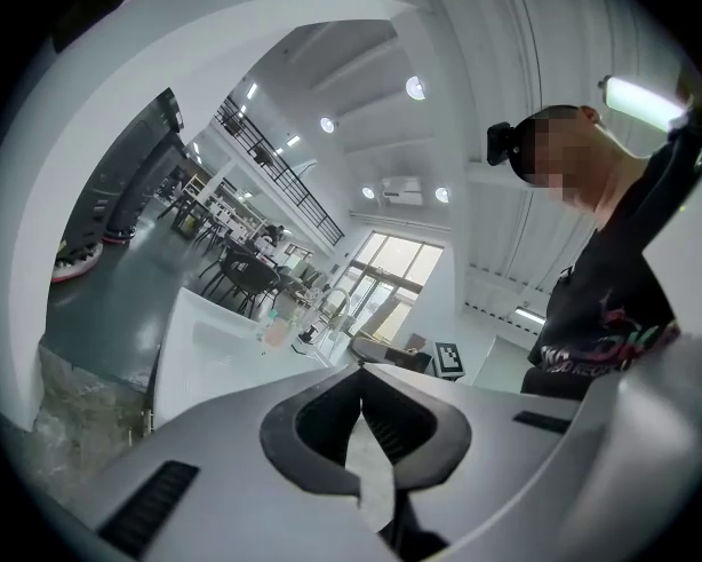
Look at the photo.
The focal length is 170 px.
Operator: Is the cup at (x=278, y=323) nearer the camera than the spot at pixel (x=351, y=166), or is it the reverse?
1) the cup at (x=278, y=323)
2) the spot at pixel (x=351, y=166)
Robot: 1
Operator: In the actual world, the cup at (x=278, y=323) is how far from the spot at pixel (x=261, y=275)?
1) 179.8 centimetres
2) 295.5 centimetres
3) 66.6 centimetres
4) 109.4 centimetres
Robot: 4
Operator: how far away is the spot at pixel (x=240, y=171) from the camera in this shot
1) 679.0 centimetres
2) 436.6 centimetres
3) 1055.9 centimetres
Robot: 2
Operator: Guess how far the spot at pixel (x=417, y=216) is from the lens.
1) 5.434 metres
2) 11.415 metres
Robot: 1
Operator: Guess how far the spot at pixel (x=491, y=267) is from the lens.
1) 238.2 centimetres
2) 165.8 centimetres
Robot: 1
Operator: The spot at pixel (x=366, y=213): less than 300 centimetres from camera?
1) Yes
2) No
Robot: 2
